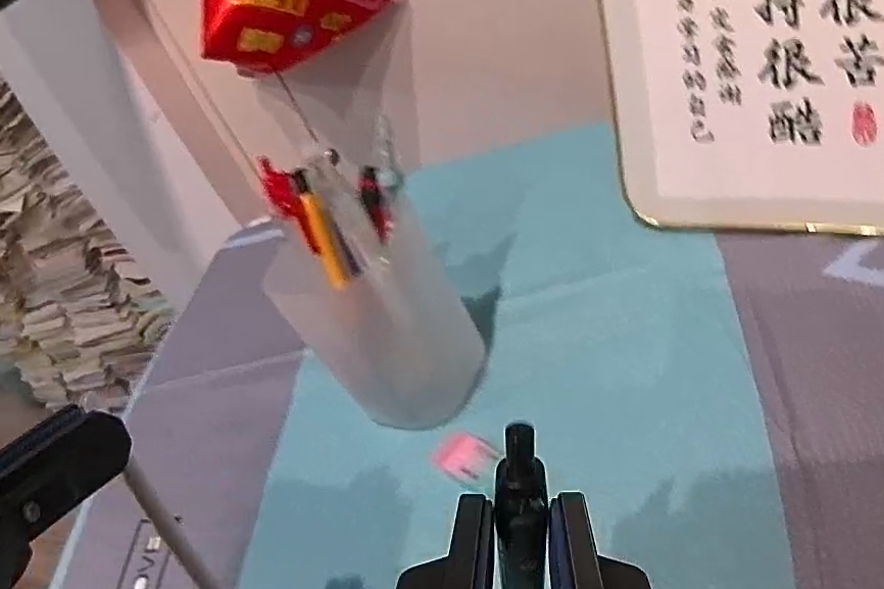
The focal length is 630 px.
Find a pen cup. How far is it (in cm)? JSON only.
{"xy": [396, 336], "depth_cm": 26.4}
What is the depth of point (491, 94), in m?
0.651
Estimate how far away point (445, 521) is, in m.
0.264
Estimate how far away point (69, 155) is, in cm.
67.2
